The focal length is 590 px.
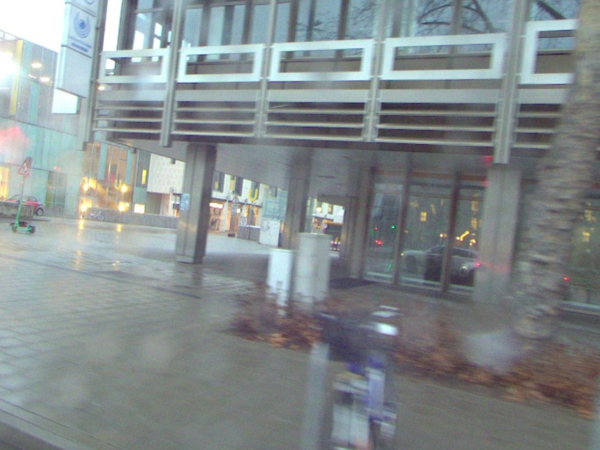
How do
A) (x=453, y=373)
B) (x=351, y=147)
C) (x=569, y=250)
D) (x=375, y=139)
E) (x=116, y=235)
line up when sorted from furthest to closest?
(x=116, y=235) → (x=351, y=147) → (x=375, y=139) → (x=569, y=250) → (x=453, y=373)

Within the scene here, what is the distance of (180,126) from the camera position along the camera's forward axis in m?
15.2

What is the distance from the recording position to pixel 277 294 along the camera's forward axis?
893cm

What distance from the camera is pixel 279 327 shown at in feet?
26.2

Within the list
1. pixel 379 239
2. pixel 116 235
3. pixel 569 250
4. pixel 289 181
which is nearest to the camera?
pixel 569 250

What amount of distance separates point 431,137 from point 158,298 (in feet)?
22.5

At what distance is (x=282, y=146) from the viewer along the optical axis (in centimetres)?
1418

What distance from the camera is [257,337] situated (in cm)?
734

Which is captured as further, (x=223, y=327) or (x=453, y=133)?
(x=453, y=133)

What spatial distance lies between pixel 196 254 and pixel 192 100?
155 inches

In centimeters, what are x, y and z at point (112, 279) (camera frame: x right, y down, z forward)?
(-354, 99, 1069)

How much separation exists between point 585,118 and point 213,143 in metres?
9.46

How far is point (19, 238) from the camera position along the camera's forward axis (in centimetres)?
1753

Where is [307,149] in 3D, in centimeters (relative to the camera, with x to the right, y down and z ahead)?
(14, -174, 1422)

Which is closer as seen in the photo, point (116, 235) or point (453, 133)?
point (453, 133)

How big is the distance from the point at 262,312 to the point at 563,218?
3815 millimetres

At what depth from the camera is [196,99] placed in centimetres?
1386

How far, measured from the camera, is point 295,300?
8485 mm

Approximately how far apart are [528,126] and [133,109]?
8.95 meters

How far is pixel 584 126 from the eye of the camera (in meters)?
7.25

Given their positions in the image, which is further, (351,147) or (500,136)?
(351,147)

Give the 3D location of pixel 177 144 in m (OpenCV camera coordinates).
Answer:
(-3.38, -2.12, 15.87)

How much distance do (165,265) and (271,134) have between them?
4.30 metres
